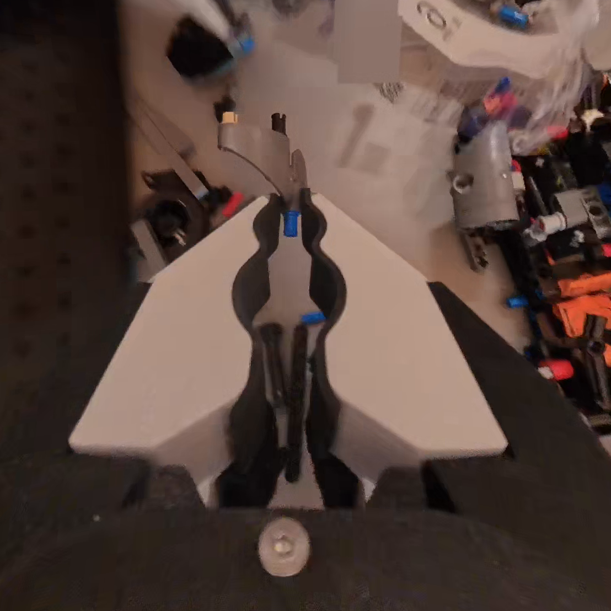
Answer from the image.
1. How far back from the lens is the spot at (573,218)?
Approximately 18 centimetres.
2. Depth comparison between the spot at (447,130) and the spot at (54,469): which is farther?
The spot at (447,130) is the farther one.
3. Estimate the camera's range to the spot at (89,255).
Estimated at 23 centimetres.
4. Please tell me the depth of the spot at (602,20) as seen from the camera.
Depth: 24 centimetres.
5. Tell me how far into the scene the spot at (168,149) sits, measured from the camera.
Looks like 25 centimetres.
